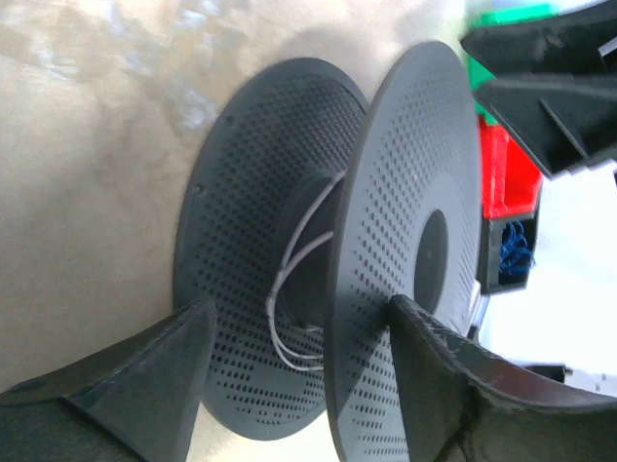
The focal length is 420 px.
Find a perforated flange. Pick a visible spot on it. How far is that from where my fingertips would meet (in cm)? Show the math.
Where the fingertips would meet: at (302, 303), depth ≈ 14.8 cm
Perforated flange: at (288, 126), depth ≈ 19.4 cm
Forward = object depth - fingertip depth = 19.4 - 14.8 = 4.6 cm
Right of the fingertips ≈ -0.9 cm
Down from the fingertips ≈ -7.4 cm
Distance = √(forward² + right² + down²) = √(4.6² + (-0.9)² + (-7.4)²) = 8.8 cm
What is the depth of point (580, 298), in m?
0.78
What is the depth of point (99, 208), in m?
0.12
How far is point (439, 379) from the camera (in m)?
0.09
